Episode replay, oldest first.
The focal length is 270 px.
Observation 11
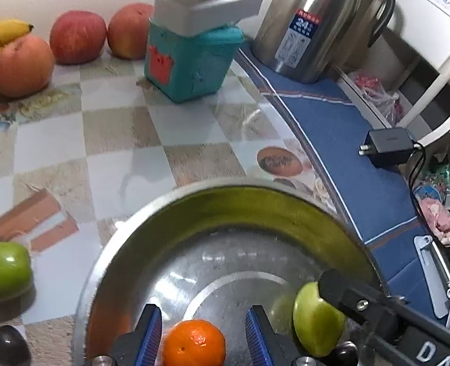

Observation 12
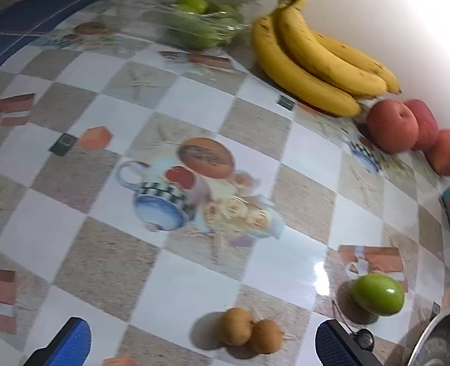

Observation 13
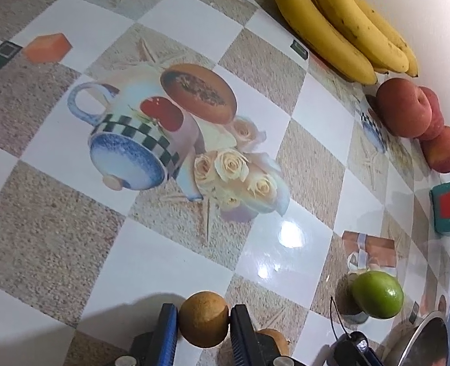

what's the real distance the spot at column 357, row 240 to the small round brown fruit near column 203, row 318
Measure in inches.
~6 inches
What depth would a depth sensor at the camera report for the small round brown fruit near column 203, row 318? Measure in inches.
~4 inches
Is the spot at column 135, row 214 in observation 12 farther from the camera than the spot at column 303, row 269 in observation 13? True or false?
true
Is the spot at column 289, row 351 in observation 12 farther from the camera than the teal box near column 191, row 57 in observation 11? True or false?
false
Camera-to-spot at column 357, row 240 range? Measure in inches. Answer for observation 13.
~8 inches
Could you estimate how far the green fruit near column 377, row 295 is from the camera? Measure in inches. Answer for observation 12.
~7 inches
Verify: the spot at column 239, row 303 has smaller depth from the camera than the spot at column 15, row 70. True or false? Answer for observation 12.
true
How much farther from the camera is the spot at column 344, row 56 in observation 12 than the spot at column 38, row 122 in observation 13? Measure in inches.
7 inches
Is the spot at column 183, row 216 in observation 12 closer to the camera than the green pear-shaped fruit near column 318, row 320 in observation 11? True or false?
false
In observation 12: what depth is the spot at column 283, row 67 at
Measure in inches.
~12 inches
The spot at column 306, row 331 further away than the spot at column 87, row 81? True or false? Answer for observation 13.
true
